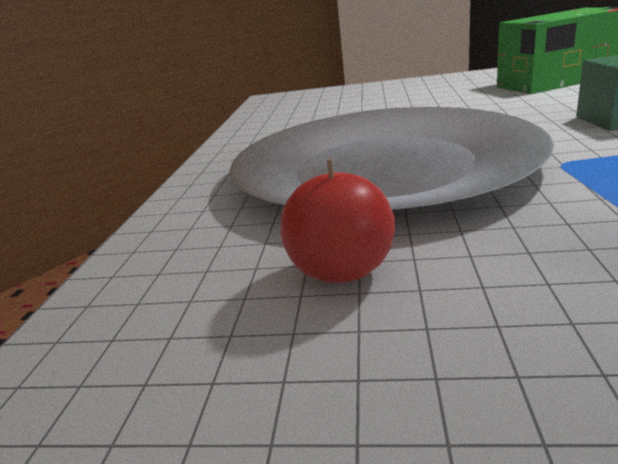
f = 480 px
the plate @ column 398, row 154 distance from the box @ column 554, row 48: 0.281 metres
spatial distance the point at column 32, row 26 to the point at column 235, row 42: 1.006 metres
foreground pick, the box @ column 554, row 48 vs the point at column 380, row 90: The box @ column 554, row 48
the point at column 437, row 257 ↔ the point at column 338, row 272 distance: 0.067 metres
